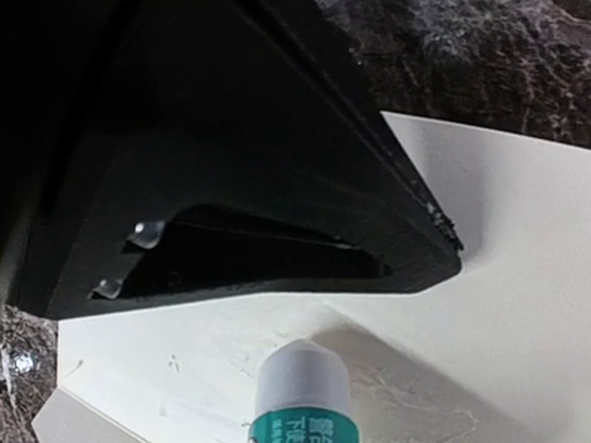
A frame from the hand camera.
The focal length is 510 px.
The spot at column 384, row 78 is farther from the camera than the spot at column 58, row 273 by 51 millimetres.
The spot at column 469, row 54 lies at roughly 105 millimetres from the camera.
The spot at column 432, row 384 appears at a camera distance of 107 millimetres.
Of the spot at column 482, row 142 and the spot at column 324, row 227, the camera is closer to the spot at column 324, row 227.
